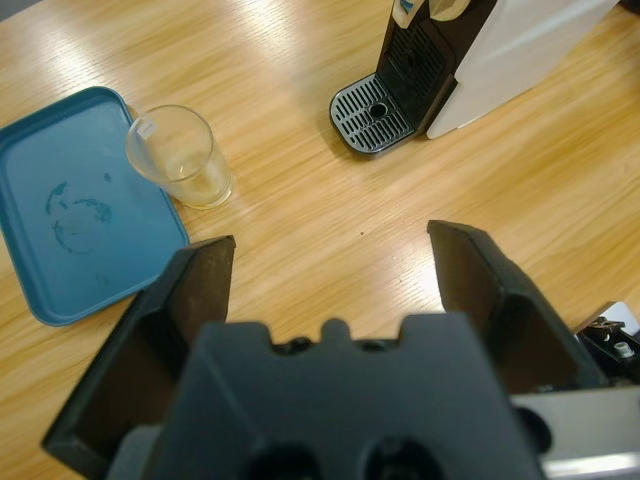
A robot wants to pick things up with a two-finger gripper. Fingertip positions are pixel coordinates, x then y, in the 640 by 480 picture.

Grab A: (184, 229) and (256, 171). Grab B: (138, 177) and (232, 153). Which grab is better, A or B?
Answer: B

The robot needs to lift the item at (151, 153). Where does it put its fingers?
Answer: [[145, 188], [222, 131]]

